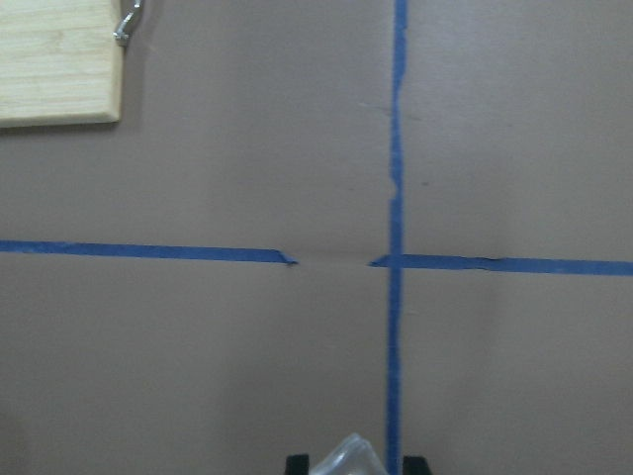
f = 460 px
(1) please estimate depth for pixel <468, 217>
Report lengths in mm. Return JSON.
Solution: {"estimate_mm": 330}
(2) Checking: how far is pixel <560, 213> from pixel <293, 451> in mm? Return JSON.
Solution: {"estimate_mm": 256}
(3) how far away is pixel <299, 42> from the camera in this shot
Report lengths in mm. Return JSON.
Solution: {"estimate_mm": 360}
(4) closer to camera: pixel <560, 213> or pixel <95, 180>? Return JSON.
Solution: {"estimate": "pixel <560, 213>"}
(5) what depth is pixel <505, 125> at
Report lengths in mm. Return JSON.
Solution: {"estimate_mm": 333}
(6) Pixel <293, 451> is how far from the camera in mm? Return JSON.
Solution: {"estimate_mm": 331}
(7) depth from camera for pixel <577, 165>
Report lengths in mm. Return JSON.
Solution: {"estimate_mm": 324}
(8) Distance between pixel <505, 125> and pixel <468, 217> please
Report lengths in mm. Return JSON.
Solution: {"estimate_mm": 73}
